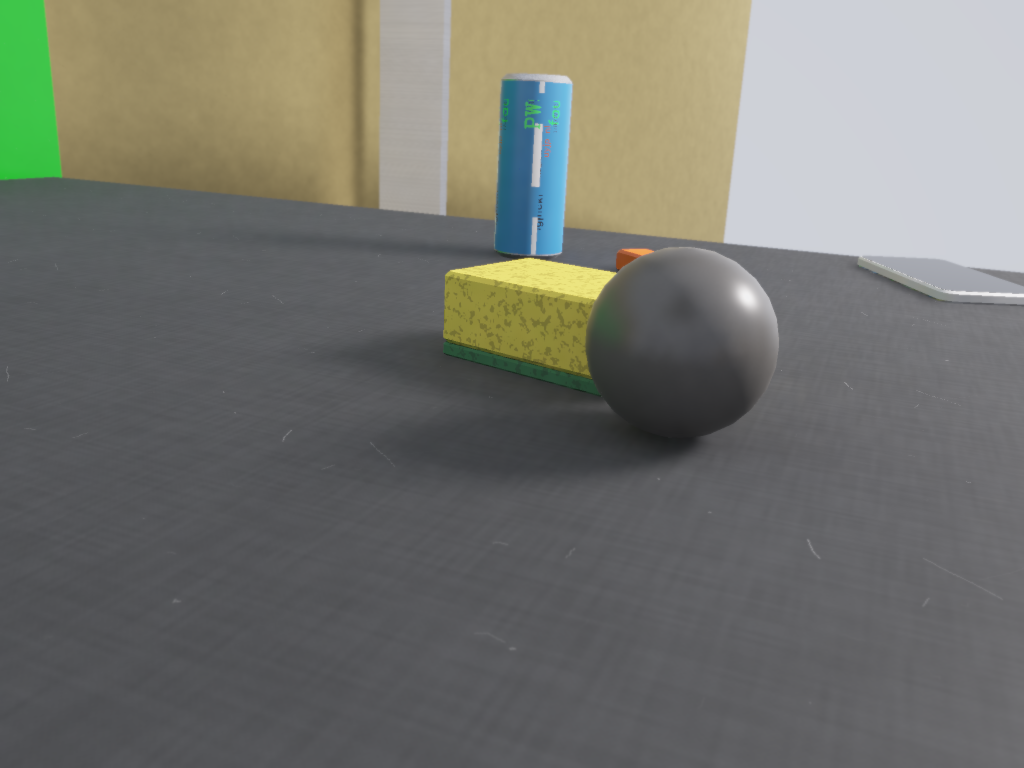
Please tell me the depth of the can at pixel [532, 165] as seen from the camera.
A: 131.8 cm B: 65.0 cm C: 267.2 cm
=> B
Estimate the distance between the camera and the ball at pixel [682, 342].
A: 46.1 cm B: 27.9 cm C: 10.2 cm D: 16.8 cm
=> B
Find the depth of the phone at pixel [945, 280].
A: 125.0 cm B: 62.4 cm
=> B
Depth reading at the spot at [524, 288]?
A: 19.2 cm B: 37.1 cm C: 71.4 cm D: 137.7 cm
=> B
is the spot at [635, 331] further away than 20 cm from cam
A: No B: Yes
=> B
